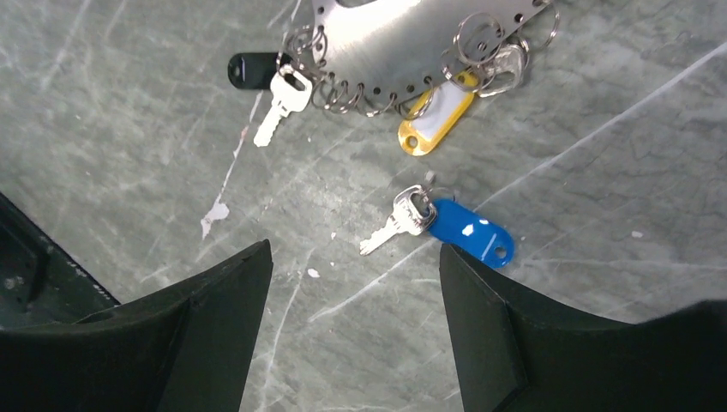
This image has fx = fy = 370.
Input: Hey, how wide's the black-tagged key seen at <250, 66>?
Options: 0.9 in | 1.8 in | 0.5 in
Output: 0.9 in
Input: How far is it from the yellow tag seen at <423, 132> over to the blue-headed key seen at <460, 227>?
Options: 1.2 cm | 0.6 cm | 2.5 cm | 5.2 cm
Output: 5.2 cm
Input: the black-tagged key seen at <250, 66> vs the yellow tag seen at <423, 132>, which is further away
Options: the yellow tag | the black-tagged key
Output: the black-tagged key
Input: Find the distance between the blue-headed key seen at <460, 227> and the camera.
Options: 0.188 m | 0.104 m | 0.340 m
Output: 0.188 m
